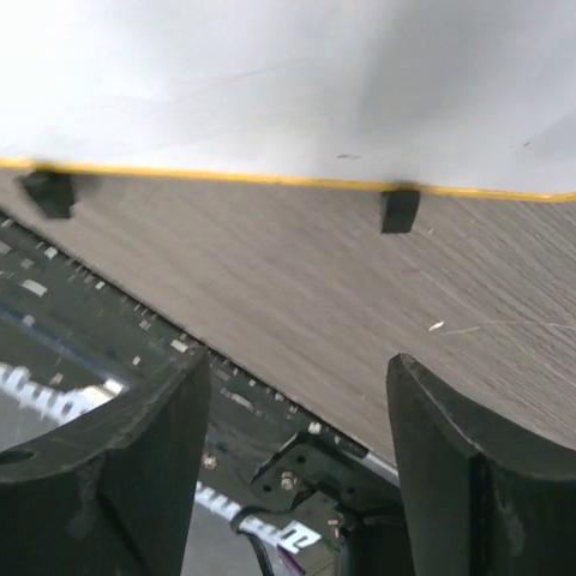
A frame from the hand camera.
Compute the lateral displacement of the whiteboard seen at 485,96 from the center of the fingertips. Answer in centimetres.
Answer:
right by 5.1
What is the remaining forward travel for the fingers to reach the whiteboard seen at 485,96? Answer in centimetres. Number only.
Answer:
4.7
